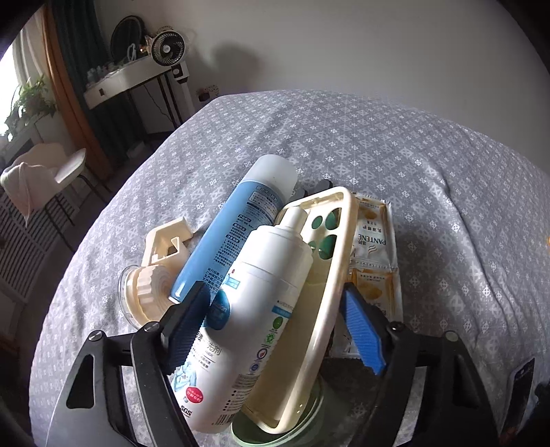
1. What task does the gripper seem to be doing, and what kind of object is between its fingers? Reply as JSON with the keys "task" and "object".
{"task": "grasping an item from a pile", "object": "bottle"}
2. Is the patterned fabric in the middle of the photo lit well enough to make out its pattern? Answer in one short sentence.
Yes, the light is good enough to see the small pattern on the fabric clearly.
3. The spot seen at (254, 306) — depth?
9.8 centimeters
4. how far the point at (244, 170) from the spot seen at (254, 306)
21.5 centimeters
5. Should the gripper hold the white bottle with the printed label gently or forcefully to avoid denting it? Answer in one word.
Gently
6. Work out how far the spot seen at (309, 309) is from the cream suction hook seen at (155, 272).
11.6 centimeters
7. Distance of the blue spray can seen at (237, 227) relative to the grey bedspread seen at (430, 165)?
29.5 centimeters
